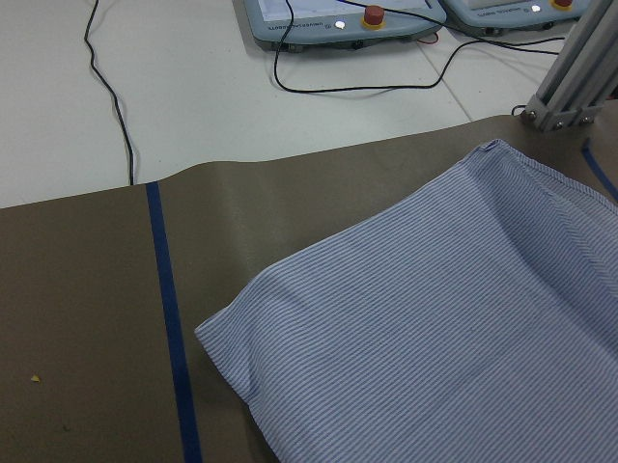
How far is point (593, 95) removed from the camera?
1.362 feet

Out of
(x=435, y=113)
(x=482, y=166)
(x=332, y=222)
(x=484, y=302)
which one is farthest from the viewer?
(x=435, y=113)

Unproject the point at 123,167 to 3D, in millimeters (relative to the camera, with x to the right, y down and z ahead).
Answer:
(-216, -77, 520)

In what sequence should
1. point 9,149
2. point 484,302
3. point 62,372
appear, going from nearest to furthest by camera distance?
1. point 62,372
2. point 484,302
3. point 9,149

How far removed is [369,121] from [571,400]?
40.6 cm

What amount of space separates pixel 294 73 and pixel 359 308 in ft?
1.389

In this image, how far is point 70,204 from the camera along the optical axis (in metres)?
0.360

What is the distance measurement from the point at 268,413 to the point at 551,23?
0.756 metres

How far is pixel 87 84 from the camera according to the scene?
0.592 metres

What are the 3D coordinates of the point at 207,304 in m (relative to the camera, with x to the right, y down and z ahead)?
(-0.073, 0.050, 0.321)

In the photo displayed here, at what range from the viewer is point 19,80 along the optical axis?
1.922 ft

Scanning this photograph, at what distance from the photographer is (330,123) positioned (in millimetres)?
586

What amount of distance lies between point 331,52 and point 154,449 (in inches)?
22.70

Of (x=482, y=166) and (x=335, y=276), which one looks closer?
(x=335, y=276)

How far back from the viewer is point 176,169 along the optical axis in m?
0.524

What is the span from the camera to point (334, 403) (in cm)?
28.7

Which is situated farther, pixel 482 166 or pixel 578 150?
pixel 578 150

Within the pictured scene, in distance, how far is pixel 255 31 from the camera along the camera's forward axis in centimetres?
63.5

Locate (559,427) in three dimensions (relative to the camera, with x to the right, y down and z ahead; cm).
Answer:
(16.1, 12.5, 28.9)

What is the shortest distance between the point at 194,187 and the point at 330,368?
0.605ft

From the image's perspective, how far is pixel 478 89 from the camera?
0.644 m

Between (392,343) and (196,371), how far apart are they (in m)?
0.134

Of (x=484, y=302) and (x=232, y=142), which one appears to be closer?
(x=484, y=302)
